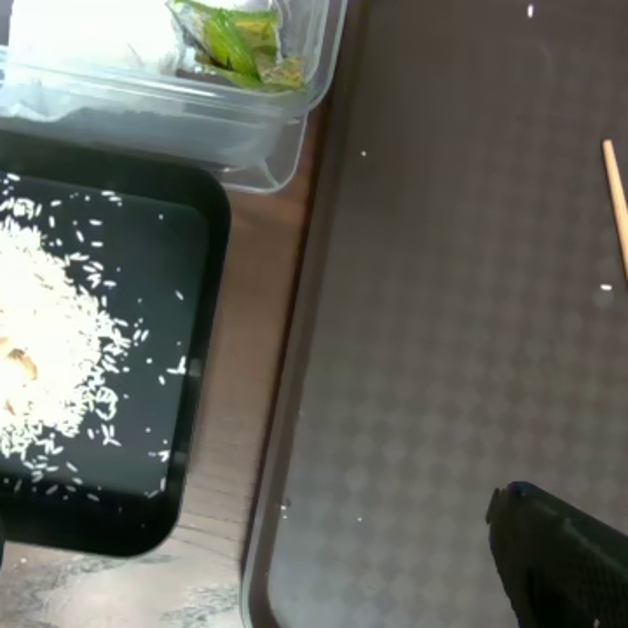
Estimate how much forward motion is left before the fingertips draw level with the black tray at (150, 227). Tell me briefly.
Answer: Looks like 22.9 centimetres.
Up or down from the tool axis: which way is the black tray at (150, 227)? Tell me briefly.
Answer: The gripper should go down.
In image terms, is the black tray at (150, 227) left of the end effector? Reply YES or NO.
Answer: YES
